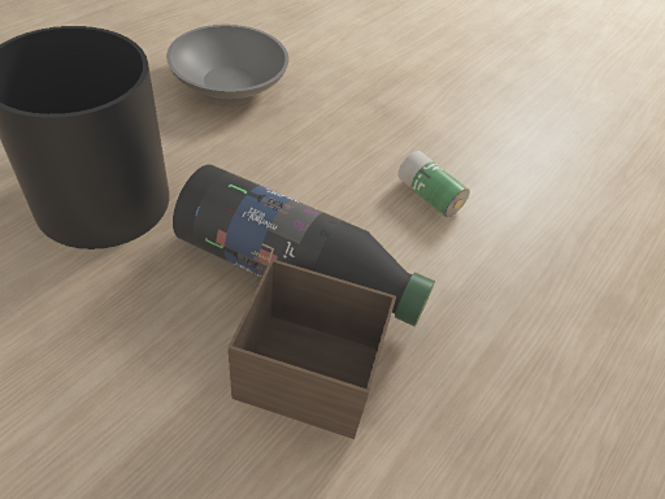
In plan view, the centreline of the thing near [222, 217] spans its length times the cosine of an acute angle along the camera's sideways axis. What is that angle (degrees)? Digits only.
26
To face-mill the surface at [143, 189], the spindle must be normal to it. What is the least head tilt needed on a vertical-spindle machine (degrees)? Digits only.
90
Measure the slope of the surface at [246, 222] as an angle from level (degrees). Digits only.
36
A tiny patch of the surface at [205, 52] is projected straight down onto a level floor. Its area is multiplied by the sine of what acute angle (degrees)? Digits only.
53
